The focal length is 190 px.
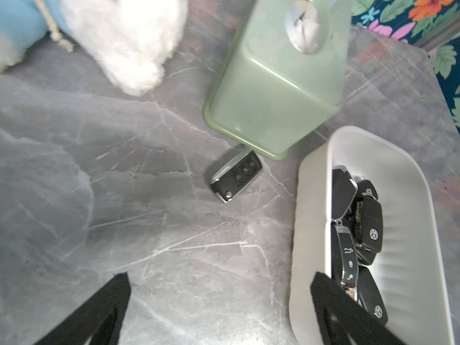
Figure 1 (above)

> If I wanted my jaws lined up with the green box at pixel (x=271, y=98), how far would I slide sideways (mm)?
right by 42 mm
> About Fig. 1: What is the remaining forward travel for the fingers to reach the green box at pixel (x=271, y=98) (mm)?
about 122 mm
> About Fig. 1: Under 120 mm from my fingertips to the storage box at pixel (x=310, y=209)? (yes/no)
no
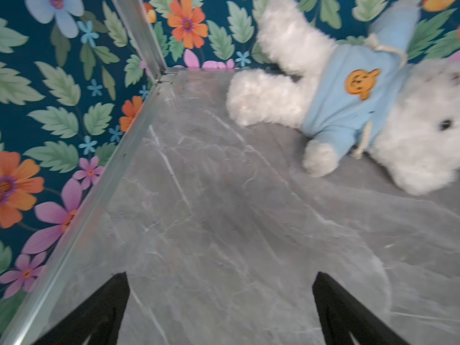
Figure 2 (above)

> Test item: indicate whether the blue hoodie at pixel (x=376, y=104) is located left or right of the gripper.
right
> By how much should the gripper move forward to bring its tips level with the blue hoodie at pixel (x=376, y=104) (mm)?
about 171 mm
